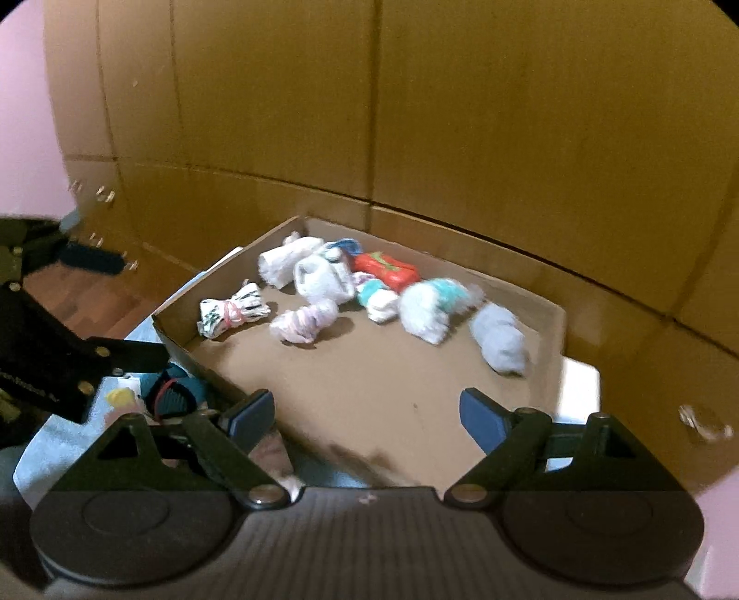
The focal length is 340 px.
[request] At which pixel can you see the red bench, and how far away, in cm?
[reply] not in frame
[request] From this vantage point, how far off is point [433, 430]? [cm]
[reply] approximately 23.5 cm
[request] need distance point [258, 400] to point [211, 213]
[cm]
[reply] approximately 48.2 cm
[request] Give a pixel on the shallow cardboard box, and its distance along the optical axis in cm.
[reply] [369, 396], 25.5 cm
